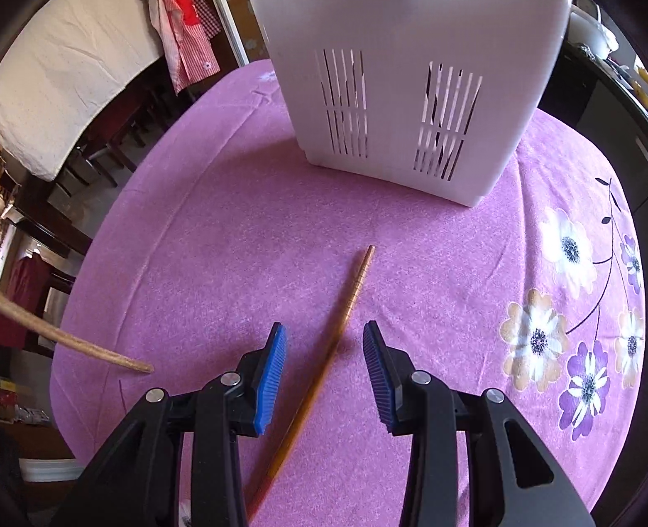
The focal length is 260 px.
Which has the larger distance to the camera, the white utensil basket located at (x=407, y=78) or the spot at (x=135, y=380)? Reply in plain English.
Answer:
The spot at (x=135, y=380) sits farther back.
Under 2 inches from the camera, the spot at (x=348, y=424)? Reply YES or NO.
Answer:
NO
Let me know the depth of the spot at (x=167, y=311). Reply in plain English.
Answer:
6.1 inches or so.
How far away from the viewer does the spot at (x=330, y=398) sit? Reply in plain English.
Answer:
About 4.8 inches from the camera.
